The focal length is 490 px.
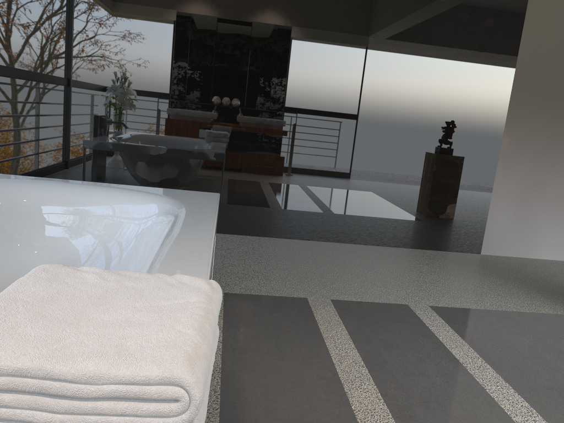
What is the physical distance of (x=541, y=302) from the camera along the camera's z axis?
114 inches

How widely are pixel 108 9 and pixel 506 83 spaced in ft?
9.58

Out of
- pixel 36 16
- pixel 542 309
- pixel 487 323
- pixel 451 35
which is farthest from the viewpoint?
pixel 451 35

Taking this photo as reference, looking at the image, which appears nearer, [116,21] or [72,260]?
[72,260]

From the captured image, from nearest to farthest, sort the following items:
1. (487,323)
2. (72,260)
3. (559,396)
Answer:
(559,396) < (72,260) < (487,323)

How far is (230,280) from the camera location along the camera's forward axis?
106 inches

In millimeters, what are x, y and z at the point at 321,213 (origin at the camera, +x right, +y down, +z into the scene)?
(305, 56, 3727)

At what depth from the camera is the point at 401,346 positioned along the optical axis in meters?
2.10

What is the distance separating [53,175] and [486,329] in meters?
2.96

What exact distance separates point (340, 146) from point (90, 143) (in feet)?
5.90

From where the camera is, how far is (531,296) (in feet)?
9.78

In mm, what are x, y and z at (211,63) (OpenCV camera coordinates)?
(-494, -1006, 3435)

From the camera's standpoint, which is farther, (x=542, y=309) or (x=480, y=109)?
(x=480, y=109)

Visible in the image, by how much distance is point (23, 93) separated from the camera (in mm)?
3347

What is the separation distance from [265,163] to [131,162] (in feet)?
3.16

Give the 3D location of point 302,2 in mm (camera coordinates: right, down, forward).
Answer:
(141, -1429, 3420)

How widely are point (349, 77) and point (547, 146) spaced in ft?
5.47

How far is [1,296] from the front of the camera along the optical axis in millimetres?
654

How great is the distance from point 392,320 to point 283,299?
544mm

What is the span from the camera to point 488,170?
12.5 ft

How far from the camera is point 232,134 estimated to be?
3545 millimetres

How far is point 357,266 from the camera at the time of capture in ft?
10.5

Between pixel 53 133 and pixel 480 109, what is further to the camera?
pixel 480 109
